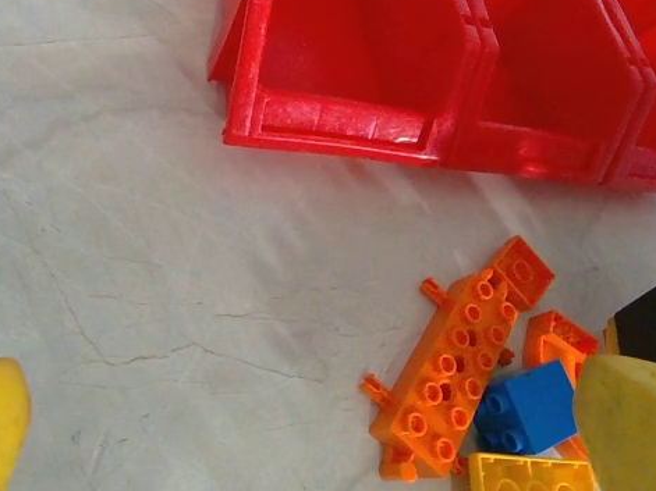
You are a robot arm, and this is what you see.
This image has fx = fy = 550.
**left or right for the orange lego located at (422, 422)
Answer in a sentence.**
It's right for the orange lego located at (422, 422).

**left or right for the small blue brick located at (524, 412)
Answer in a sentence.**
It's right for the small blue brick located at (524, 412).

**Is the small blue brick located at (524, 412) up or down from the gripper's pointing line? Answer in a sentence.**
To aim directly at the small blue brick located at (524, 412), the end effector must shift, in its own frame, down.

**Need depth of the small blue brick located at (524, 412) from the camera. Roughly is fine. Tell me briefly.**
239 mm, roughly.

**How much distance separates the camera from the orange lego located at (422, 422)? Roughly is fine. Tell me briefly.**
Somewhere near 228 mm.

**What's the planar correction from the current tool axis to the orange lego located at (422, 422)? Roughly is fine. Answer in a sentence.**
Aligning the claw with the orange lego located at (422, 422) in the tool frame takes 53 mm to the right and 119 mm down.

